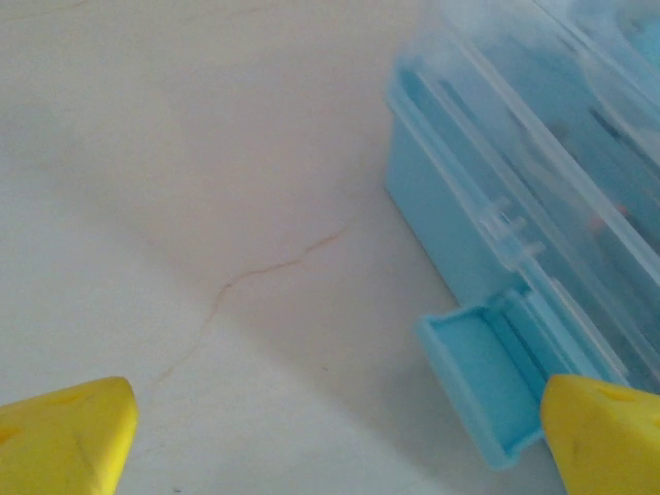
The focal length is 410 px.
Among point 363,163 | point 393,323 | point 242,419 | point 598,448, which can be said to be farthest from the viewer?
point 363,163

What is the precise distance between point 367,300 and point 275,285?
0.047m

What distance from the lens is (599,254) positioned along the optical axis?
4.87 inches

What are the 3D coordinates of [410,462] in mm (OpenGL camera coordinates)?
(34, -90, -169)

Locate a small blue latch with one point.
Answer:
(483, 373)

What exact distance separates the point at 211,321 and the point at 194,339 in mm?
12

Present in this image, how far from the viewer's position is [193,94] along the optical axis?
0.884 feet

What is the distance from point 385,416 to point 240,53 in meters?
0.258

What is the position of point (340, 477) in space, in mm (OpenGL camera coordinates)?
(4, -95, -166)

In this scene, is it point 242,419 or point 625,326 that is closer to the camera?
point 625,326

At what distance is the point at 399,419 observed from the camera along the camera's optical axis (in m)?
0.177

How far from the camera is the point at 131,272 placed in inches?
8.18

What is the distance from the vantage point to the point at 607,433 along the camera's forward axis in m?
0.072

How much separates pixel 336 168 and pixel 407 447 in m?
0.152

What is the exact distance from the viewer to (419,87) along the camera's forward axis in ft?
0.546

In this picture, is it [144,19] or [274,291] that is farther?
[144,19]

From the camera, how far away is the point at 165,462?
0.549ft

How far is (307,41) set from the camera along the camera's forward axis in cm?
29.8
